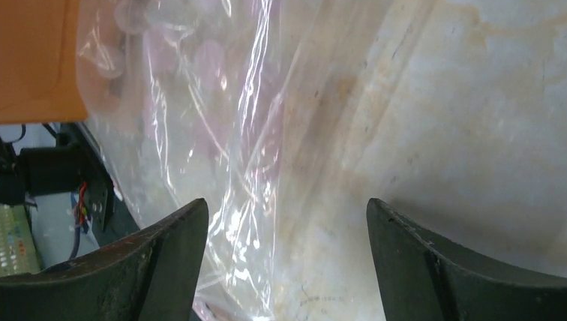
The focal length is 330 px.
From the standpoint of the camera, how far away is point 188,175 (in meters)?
0.27

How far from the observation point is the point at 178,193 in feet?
0.94

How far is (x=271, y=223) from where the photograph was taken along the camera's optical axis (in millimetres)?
206

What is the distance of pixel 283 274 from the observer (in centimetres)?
20.2

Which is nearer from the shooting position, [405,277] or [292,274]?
[405,277]

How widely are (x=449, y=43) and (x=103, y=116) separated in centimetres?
39.3

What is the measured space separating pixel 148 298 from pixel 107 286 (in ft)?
0.07

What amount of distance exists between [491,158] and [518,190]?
14 millimetres

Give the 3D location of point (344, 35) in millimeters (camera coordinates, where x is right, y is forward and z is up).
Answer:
(30, 157, 61)

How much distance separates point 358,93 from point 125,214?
0.32 metres

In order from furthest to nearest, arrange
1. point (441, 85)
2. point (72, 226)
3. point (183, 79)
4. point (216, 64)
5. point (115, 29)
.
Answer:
point (72, 226)
point (115, 29)
point (183, 79)
point (216, 64)
point (441, 85)

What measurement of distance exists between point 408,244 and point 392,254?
1.7 centimetres

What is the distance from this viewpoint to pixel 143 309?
85 mm

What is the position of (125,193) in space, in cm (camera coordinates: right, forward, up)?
(-17.7, 37.0, -3.7)

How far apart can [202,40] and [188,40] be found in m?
0.02

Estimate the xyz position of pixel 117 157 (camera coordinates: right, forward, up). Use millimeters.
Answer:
(-190, 377, 4)

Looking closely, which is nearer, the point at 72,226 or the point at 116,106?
the point at 116,106

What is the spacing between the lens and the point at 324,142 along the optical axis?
0.562 ft

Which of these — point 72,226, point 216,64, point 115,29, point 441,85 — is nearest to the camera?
point 441,85

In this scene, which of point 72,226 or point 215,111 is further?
point 72,226

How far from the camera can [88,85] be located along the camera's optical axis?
0.32m

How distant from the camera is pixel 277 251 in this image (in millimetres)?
204

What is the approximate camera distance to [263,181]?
208 mm
